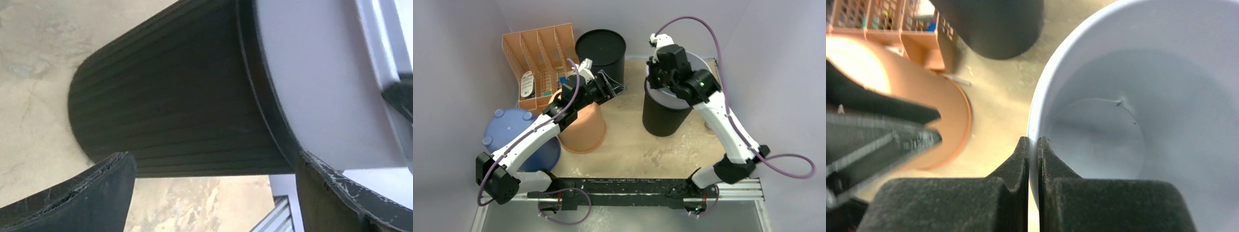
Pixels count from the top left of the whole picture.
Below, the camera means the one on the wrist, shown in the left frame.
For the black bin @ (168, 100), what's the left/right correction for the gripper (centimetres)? It's 4.7 cm left.
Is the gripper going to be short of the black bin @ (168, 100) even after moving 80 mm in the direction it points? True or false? true
